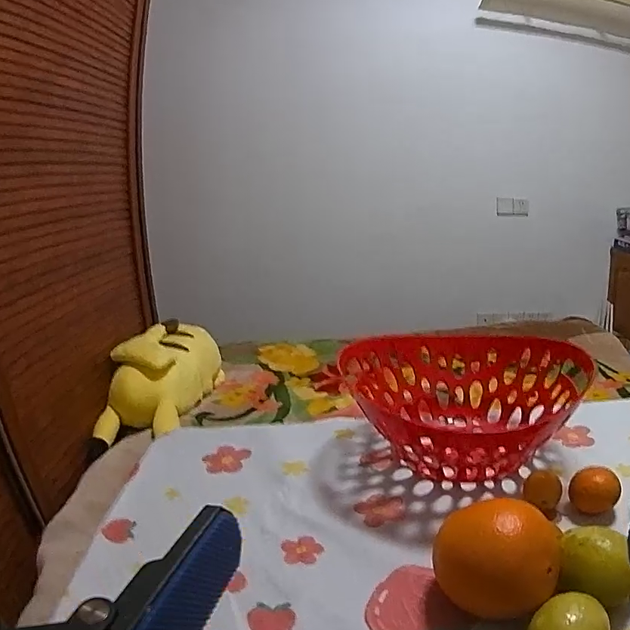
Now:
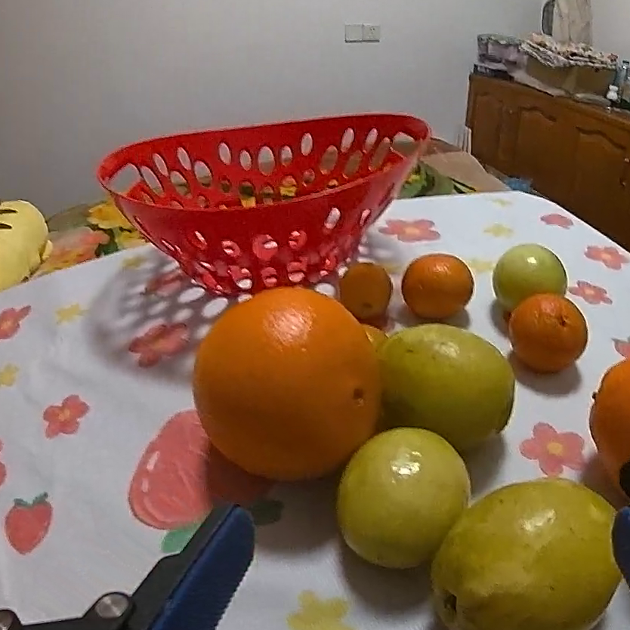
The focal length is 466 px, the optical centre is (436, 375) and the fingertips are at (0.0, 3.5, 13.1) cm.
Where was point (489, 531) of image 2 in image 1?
out of view
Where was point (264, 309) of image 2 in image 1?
[492, 511]
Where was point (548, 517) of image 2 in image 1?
out of view
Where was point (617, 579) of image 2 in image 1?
out of view
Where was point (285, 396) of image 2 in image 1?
[506, 568]
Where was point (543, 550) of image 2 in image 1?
out of view
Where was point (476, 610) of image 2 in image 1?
out of view
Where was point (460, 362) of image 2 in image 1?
[612, 553]
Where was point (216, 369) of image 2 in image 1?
[457, 545]
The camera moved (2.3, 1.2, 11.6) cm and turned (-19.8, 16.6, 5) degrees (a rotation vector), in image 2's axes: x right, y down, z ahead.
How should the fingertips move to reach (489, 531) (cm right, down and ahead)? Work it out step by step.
In image 1: out of view, so can't triangulate
Depth ~ 13.2 cm
Right of the camera ~ 1.6 cm
Down from the camera ~ 4.6 cm
From the fingertips = (right, down, depth) - fingertips = (1.6, 4.6, 13.2) - (0.0, 3.5, 13.1) = (1.6, 1.1, 0.1) cm
If I closed now, would that point be between the fingertips? maybe
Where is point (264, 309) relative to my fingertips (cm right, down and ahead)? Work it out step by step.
In image 1: (492, 511)
Lens distortion: too large to triangulate
Depth ~ 16.8 cm
Right of the camera ~ -6.6 cm
Down from the camera ~ -2.5 cm
From the fingertips = (right, down, depth) - fingertips = (-6.6, -2.5, 16.8) - (0.0, 3.5, 13.1) = (-6.6, -6.0, 3.7) cm
If I closed now, would that point be between the fingertips? no
